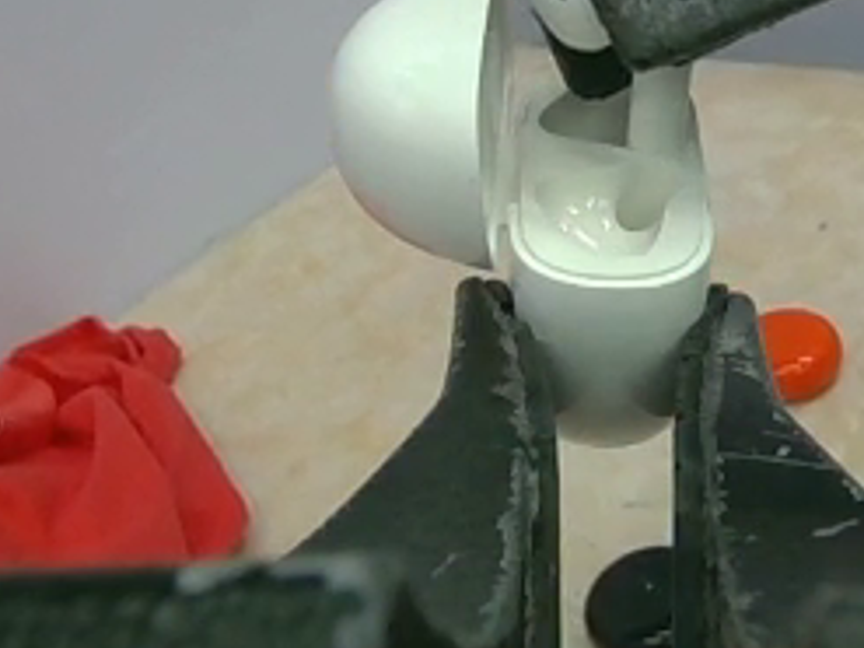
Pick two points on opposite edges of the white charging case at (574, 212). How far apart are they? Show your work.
Real size ≈ 4.4 cm
Endpoints: (384, 2), (685, 334)
Size in the image = √((685 - 384)² + (334 - 2)²) = 448 px
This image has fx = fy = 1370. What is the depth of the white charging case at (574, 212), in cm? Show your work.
Depth = focal length · real size / size in the image = 1370 · 4.4 / 448 = 13.5 cm
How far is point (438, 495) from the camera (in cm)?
9.0
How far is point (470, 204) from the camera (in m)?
0.127
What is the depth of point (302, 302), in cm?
72.7
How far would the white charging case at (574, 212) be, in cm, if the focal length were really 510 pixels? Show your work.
Depth = focal length · real size / size in the image = 510 · 4.4 / 448 = 5.0 cm
